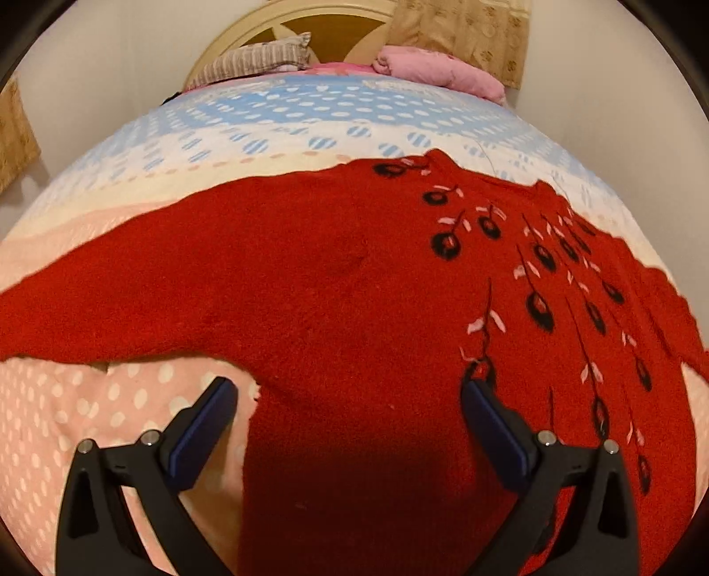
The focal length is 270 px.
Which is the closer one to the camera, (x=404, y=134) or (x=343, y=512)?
(x=343, y=512)

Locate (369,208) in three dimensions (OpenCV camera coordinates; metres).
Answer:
(0.016, -0.065, 0.179)

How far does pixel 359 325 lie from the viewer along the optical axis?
12.0cm

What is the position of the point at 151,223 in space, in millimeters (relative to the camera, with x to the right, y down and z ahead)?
(-152, -61, 166)

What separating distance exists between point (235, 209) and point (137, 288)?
0.087 meters

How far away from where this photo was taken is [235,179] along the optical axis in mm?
211

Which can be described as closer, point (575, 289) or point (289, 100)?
point (575, 289)

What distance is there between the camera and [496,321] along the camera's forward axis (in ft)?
0.411

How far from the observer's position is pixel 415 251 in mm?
155

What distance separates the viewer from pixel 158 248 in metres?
0.148

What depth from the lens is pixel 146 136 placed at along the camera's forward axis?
36.4 cm

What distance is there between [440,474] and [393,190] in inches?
7.54

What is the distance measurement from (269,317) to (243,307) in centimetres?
1.5

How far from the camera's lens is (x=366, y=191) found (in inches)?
7.67

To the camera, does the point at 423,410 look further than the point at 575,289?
No

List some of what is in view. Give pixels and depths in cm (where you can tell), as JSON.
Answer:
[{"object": "dotted pink-and-blue bed", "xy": [133, 398], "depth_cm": 9.0}, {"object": "pink folded blanket", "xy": [439, 71]}]

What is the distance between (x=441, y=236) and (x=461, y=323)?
0.224 feet

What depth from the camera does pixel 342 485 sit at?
7.7 centimetres
